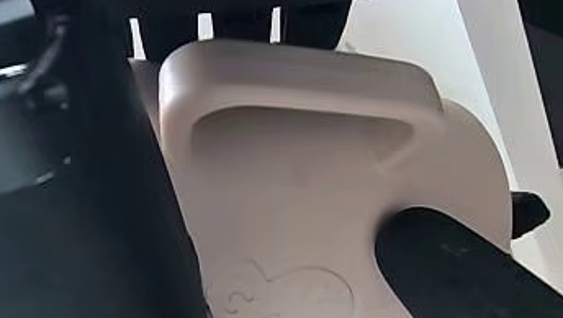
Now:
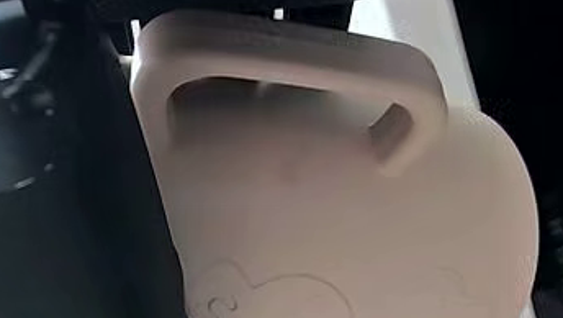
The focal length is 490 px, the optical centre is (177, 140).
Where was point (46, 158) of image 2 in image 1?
on the gripper
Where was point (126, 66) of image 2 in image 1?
moved
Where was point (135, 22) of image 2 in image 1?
moved
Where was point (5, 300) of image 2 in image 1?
on the gripper
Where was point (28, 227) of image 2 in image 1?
on the gripper
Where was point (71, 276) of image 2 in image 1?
on the gripper
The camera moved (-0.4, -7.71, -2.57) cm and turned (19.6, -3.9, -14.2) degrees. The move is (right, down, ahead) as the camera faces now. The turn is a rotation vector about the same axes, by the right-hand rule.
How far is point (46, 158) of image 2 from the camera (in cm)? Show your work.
In image 1: it moves with the camera, so can't triangulate
Estimated depth ≈ 5.2 cm
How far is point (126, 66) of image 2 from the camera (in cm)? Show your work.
In image 1: it moved, so can't triangulate
Estimated depth ≈ 8.0 cm
